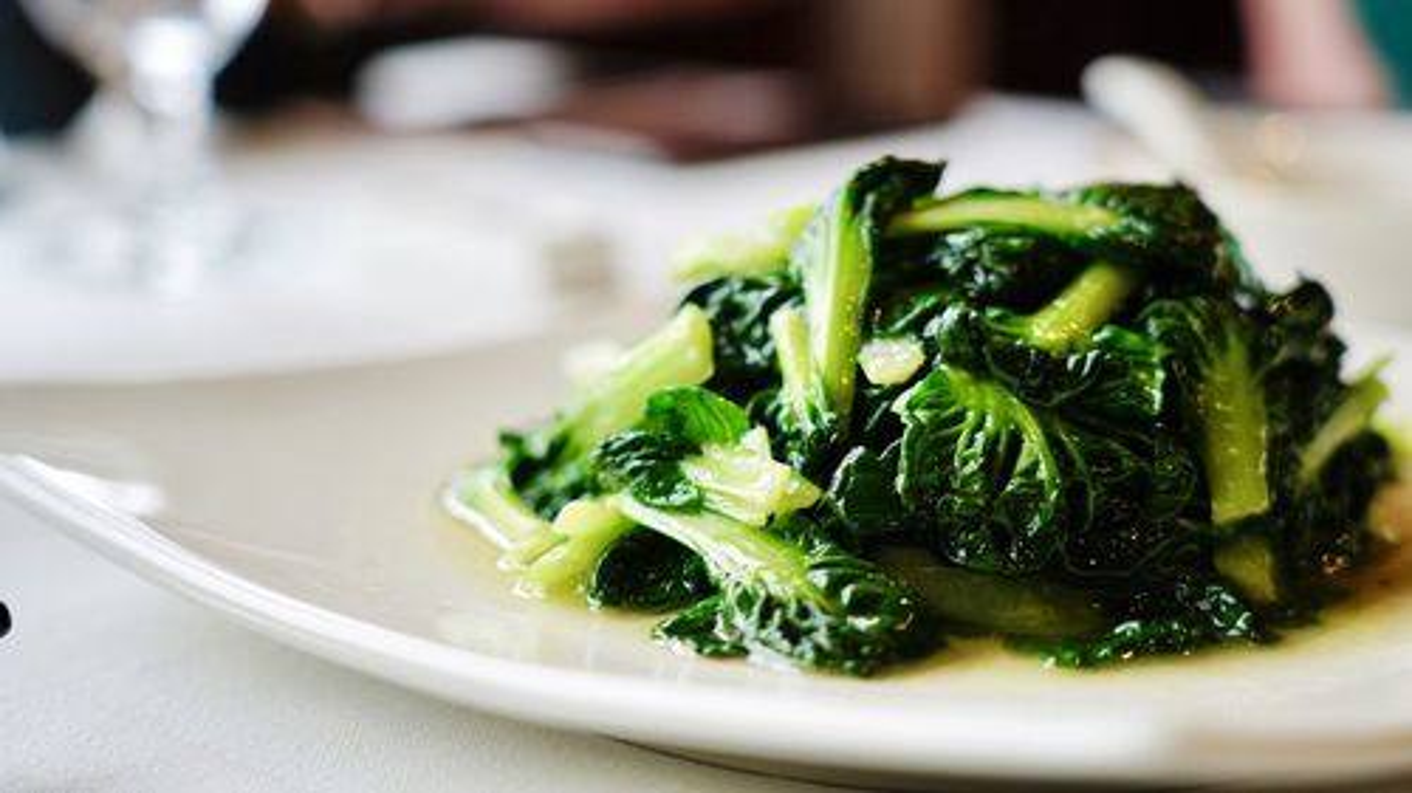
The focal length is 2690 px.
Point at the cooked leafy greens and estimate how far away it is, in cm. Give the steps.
Location: (955, 438)
Endpoints: (456, 489), (1379, 404)
Apparent size = sqrt((1379 - 456)**2 + (489 - 404)**2) = 927 px
True size ~ 16.0 cm
Distance from the camera = focal length * true size / apparent size = 2690 * 16.0 / 927 = 46.4 cm
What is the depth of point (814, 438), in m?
0.463
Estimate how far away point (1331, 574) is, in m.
0.474
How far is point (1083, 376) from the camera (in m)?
0.459
